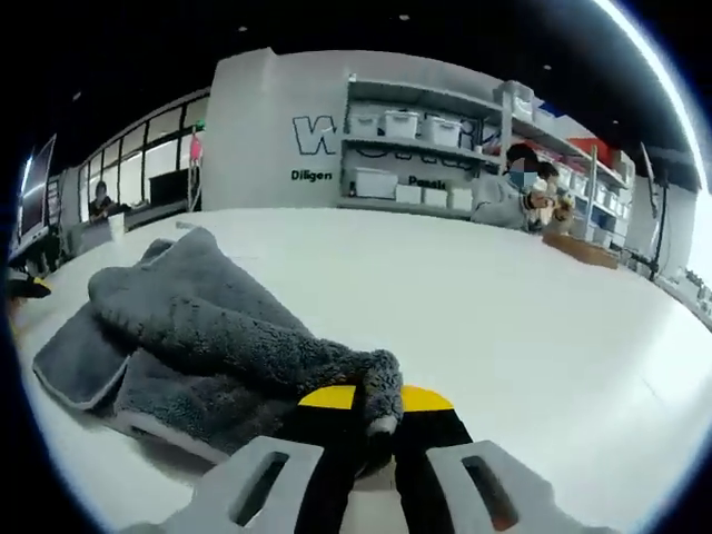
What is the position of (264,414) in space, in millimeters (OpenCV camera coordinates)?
(-50, 65, 91)

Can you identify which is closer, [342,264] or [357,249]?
[342,264]

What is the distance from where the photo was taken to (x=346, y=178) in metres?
2.260

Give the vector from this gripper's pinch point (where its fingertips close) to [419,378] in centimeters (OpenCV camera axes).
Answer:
(2.3, 1.1, 1.6)

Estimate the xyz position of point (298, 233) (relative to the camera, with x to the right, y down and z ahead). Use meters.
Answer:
(-0.151, -0.097, 0.490)

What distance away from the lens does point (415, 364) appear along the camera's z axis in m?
0.157

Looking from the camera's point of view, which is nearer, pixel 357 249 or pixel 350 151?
pixel 357 249

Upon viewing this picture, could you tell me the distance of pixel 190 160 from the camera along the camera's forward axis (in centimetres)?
177.5

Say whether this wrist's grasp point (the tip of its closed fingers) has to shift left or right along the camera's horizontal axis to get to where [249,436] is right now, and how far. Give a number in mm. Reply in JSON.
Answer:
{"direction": "left", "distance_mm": 68}

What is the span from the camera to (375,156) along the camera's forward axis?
7.523ft

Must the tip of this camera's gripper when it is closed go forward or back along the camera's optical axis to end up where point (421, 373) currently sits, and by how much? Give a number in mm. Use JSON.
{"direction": "forward", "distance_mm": 21}

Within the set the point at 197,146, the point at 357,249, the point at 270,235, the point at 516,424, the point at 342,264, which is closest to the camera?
the point at 516,424

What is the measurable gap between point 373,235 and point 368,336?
35.4 centimetres

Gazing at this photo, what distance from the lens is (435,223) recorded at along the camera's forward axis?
0.780 meters

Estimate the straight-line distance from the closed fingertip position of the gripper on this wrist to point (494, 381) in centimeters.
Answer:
8.1

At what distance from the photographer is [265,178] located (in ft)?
7.452

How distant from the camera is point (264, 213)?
76.2cm

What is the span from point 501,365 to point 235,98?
310.3 cm

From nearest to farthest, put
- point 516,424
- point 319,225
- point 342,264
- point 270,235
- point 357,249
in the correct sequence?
point 516,424, point 342,264, point 357,249, point 270,235, point 319,225

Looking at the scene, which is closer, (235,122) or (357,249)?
(357,249)

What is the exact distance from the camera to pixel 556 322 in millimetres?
213

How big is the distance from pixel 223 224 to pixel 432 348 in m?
0.655

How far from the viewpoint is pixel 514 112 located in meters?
1.586

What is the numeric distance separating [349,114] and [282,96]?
82.2cm

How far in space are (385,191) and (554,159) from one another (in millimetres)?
2559

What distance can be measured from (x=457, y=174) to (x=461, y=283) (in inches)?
100.85

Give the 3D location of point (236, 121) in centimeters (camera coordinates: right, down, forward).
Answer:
(-148.6, -175.3, 190.8)
